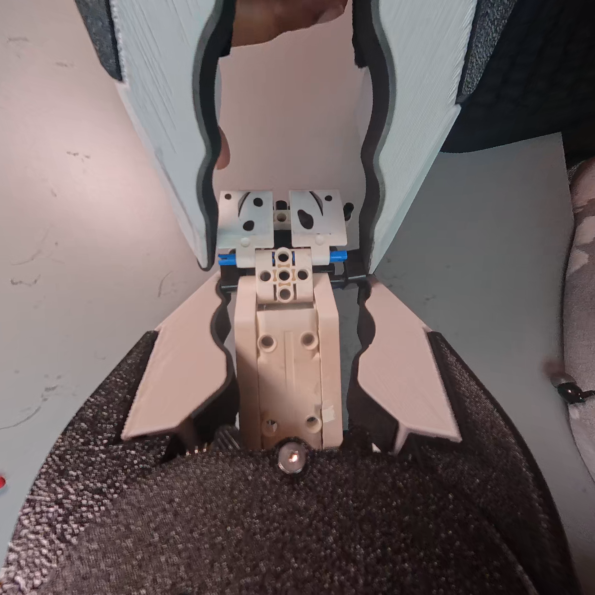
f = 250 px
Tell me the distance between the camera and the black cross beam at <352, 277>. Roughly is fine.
approx. 117 millimeters

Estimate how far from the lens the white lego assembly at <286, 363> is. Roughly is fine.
approx. 102 millimeters

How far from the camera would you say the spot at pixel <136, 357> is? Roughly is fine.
approx. 79 millimeters

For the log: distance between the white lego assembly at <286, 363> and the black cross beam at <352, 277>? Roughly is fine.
approx. 50 millimeters

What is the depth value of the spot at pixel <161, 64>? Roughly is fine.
approx. 64 millimeters

